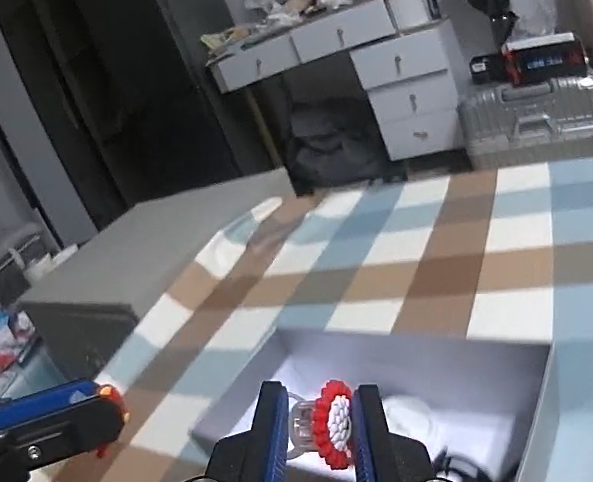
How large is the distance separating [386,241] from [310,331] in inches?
9.23

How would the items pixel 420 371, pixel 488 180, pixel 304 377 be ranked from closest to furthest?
1. pixel 420 371
2. pixel 304 377
3. pixel 488 180

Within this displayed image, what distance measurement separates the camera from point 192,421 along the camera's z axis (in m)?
0.363

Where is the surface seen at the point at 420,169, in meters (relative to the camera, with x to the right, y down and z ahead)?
(0.491, -0.290, 1.844)

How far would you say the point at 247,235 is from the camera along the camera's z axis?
0.646 meters

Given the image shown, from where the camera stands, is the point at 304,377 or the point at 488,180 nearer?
the point at 304,377

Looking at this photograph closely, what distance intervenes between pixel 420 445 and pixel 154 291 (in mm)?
491

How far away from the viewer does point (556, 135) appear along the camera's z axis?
1266 mm

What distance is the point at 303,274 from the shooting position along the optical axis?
0.519 meters

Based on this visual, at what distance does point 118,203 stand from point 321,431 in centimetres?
284.3

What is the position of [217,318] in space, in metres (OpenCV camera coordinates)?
(-0.085, 0.083, 0.505)

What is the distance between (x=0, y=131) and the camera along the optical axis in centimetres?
279.3

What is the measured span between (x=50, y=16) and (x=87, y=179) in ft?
3.391

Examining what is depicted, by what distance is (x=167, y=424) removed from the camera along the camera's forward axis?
37.0cm

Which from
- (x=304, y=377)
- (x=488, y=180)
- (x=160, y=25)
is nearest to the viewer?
(x=304, y=377)

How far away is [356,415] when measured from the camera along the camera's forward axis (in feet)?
0.353

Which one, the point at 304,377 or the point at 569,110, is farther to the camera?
the point at 569,110

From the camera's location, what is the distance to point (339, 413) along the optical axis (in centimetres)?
11.4

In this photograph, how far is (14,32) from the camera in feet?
7.714

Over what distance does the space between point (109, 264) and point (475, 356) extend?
0.595 metres

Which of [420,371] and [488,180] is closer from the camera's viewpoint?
[420,371]

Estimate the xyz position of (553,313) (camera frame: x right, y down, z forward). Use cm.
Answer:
(18.6, 5.0, 30.6)

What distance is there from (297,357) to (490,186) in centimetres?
33.9
